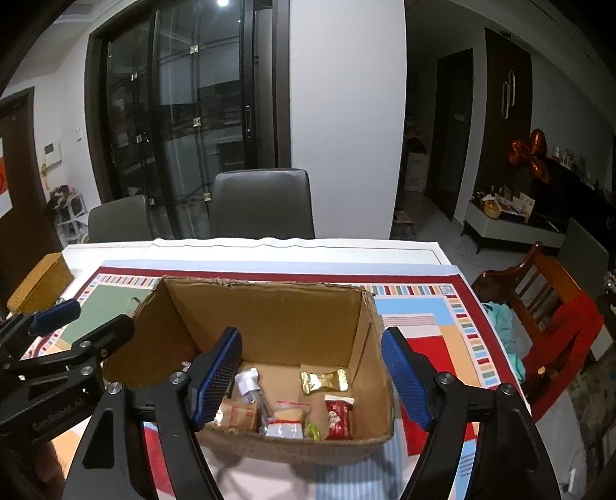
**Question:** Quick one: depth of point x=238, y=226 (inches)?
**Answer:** approximately 32.9 inches

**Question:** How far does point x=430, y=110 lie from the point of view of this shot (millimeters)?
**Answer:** approximately 2466 millimeters

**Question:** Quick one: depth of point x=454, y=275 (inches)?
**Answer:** approximately 18.6 inches

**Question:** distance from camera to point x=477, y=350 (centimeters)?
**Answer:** approximately 30.6 centimeters

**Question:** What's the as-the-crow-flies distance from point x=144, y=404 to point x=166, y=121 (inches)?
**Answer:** approximately 66.0 inches

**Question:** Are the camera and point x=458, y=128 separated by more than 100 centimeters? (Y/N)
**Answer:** Y

